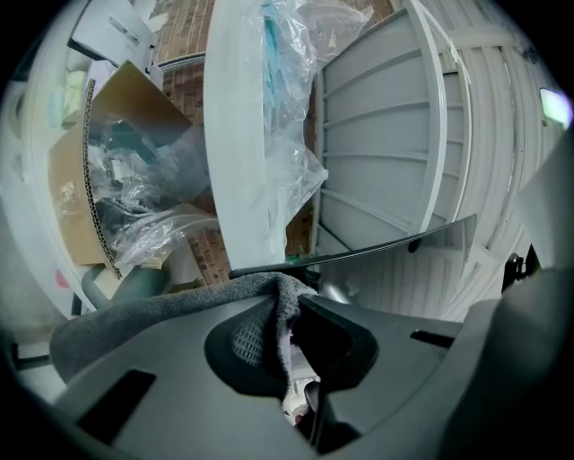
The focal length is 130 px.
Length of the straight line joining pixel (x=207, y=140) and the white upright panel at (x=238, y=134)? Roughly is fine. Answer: About 3 centimeters
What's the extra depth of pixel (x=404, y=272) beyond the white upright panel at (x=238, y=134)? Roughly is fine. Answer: About 4 centimeters
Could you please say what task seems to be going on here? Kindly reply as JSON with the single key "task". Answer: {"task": "unclear, possibly handling a grey cloth near a box of clear plastic packaging"}
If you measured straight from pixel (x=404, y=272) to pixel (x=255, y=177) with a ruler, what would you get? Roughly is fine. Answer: About 22 centimeters
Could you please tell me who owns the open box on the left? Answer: I'm sorry, but the photo can't show who owns that box.
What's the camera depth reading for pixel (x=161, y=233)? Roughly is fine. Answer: About 14 centimeters
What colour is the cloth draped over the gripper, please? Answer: It is grey.
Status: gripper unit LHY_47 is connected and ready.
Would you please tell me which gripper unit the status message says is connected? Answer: LHY_47
